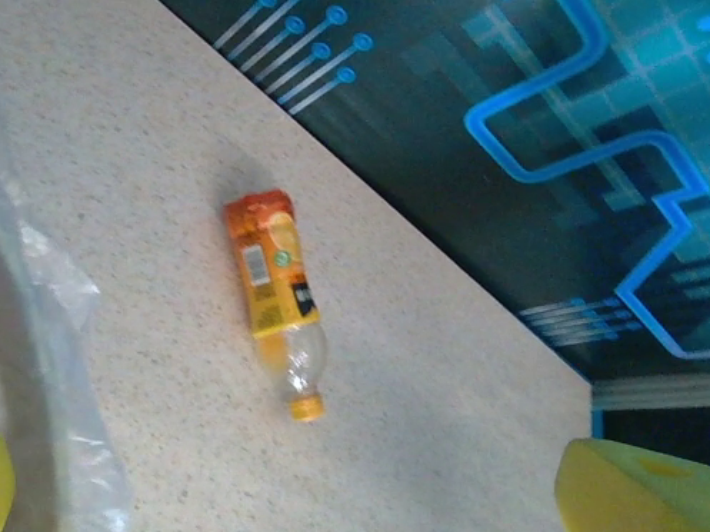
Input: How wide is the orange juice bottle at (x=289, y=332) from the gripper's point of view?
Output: 55 mm
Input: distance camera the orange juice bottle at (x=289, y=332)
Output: 475 mm
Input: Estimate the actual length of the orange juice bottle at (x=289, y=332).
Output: 200 mm
